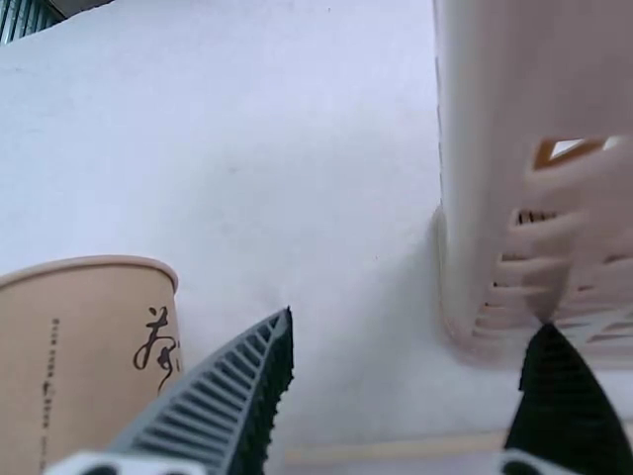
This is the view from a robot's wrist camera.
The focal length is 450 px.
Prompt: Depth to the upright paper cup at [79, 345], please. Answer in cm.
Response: 13.4

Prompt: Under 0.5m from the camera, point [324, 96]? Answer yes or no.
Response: Yes

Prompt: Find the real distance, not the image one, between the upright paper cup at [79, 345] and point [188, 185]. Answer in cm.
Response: 11.5

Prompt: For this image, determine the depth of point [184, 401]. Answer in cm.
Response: 8.8

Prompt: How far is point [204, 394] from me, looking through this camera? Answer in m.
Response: 0.091

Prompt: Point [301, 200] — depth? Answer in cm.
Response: 21.2

